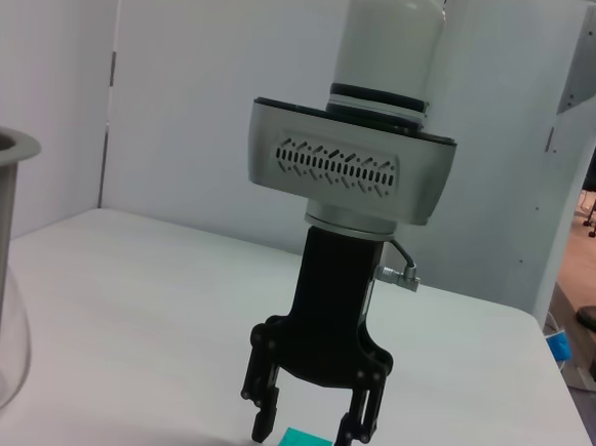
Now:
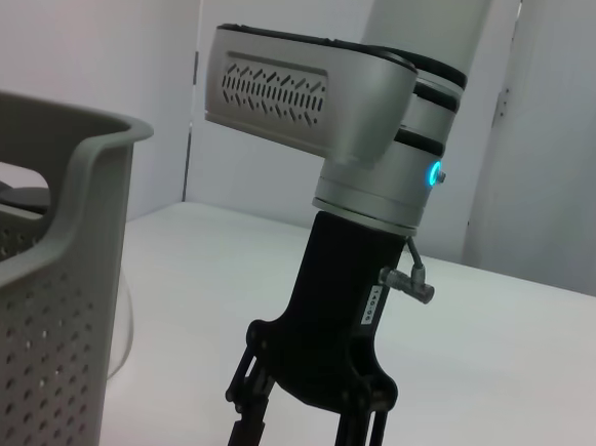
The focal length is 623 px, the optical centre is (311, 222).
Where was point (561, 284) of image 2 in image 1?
[480, 291]
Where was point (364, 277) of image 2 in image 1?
moved
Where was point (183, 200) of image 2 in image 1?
[98, 206]
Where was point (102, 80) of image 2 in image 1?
[6, 79]
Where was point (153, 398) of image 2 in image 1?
[52, 428]
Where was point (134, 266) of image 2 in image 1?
[40, 279]
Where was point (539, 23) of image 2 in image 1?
[460, 35]
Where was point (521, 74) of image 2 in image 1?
[443, 85]
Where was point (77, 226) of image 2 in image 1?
out of view
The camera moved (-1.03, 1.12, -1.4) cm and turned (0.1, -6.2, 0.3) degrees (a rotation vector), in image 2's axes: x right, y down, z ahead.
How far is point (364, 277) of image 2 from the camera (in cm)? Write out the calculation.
Same point in image 1: it moved, so can't triangulate
Estimated depth ≈ 27.3 cm
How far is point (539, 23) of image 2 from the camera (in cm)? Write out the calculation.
Same point in image 1: (460, 35)
Lens distortion: small
With the camera's turn undone = (460, 35) rotated by (-0.1, 6.2, -0.3) degrees = (532, 29)
Parallax in x = 532 − 539 = -7 px, too small to triangulate
Estimated depth ≈ 75.6 cm
